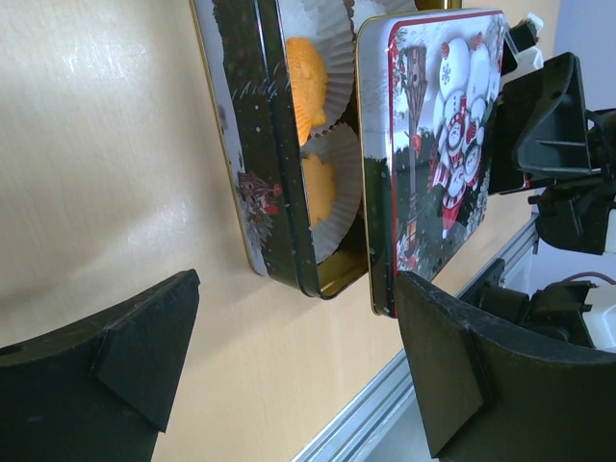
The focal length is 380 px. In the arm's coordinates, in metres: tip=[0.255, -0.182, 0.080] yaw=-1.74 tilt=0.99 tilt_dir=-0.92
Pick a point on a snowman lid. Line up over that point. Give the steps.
Snowman lid: pixel (428, 64)
Where the gripper would land: (199, 246)
Gap right in the picture ≈ 0.090 m
Gap up in the picture ≈ 0.090 m
Picture right, in the arm's axes = (cos(yaw), sin(yaw)) = (cos(-1.74), sin(-1.74)) = (-0.168, -0.986)
Picture up, in the arm's axes = (-sin(yaw), cos(yaw)) = (0.986, -0.168)
Move = gap right * picture right + gap up * picture up = 0.090 * (-0.168, -0.986) + 0.090 * (0.986, -0.168) = (0.074, -0.104) m
Goal = tip + move = (0.255, -0.182) + (0.074, -0.104) = (0.329, -0.286) m
Distance to move = sqrt(0.074^2 + (-0.104)^2) = 0.128 m
Lined up before the move (within 0.02 m)? 0.128 >= 0.02, so no
